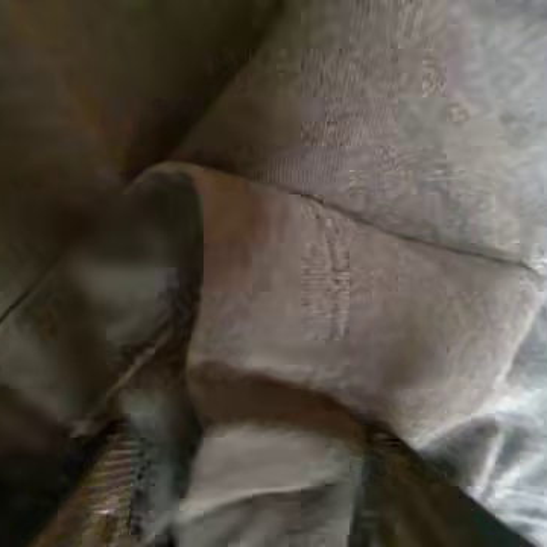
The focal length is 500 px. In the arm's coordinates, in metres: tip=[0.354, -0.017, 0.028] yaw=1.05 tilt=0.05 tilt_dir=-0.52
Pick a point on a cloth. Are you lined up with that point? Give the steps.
Cloth: at (376, 274)
Where the gripper would land: (249, 449)
Error right in the picture ≈ 0.024 m
Error up in the picture ≈ 0.031 m
Picture right, in the arm's axes = (cos(yaw), sin(yaw)) = (cos(1.05), sin(1.05)) = (0.498, 0.867)
Picture up, in the arm's axes = (-sin(yaw), cos(yaw)) = (-0.867, 0.498)
Move = error right · picture right + error up · picture up = 0.024 · (0.498, 0.867) + 0.031 · (-0.867, 0.498) = (-0.015, 0.036) m
Goal = tip + move = (0.354, -0.017) + (-0.015, 0.036) = (0.339, 0.019) m
Length of the move = √((-0.015)² + 0.036²) = 0.039 m
Lined up (within 0.02 m)? 0.039 ≥ 0.02, so no
